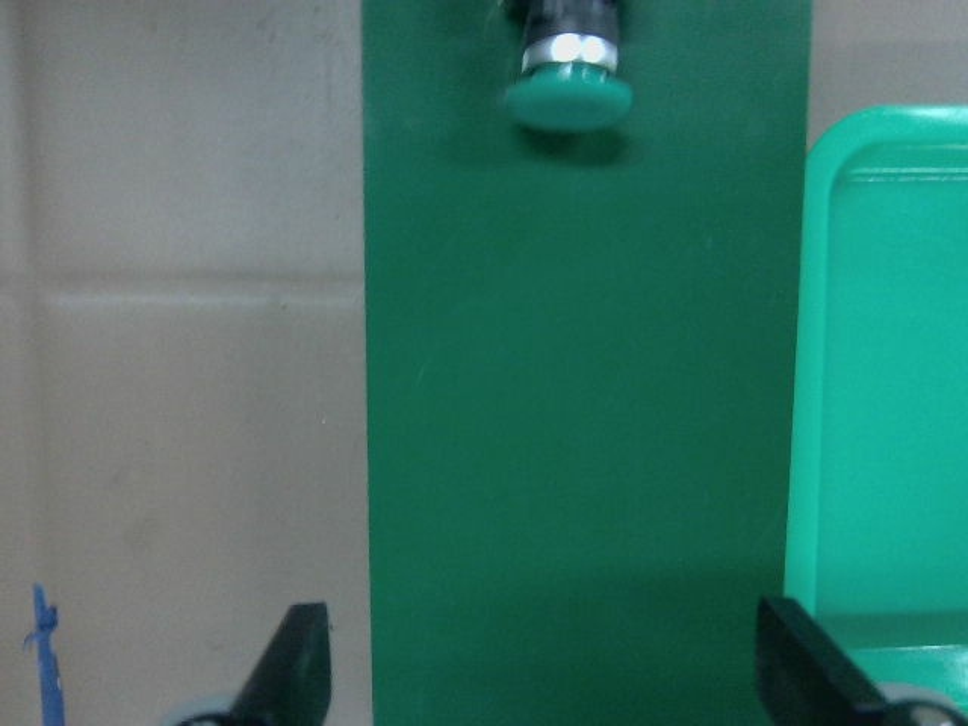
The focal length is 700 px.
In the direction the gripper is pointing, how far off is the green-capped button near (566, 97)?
0.069 meters.
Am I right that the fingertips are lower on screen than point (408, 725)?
No.
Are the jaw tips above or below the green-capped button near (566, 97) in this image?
Below.
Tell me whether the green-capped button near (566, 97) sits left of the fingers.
No.
